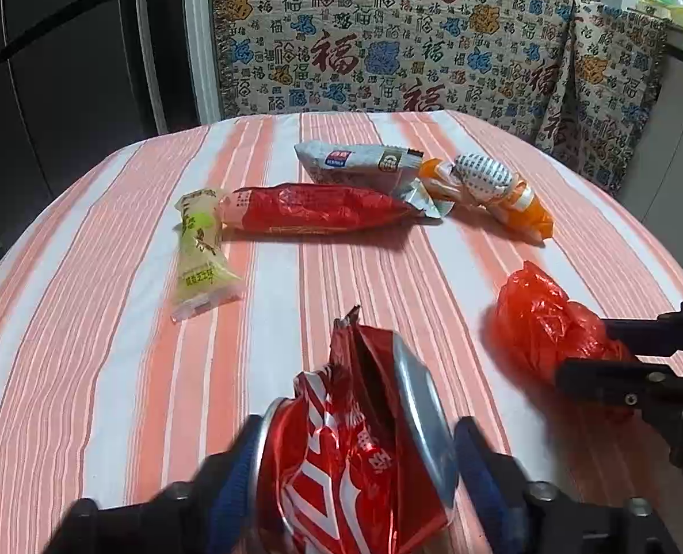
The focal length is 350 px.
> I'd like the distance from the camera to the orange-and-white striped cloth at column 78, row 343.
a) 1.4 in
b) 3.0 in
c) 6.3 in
c
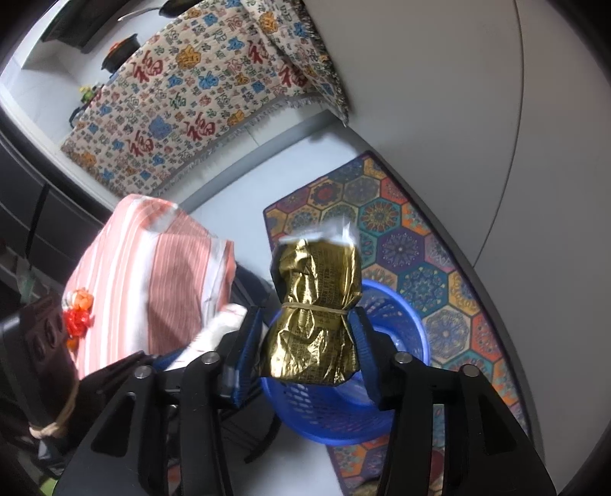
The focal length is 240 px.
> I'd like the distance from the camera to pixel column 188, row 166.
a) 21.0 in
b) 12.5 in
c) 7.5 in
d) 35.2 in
d
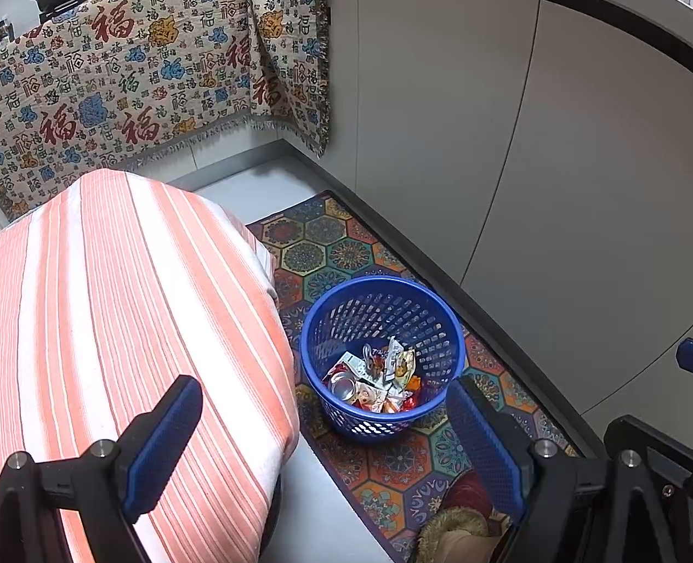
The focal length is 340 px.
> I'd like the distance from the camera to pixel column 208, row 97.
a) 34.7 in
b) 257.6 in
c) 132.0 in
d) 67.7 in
a
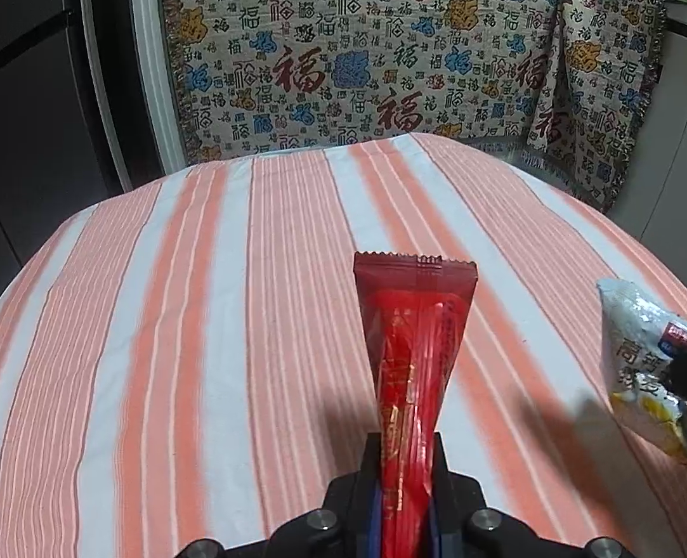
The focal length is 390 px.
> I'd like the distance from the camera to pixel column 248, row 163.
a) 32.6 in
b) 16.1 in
b
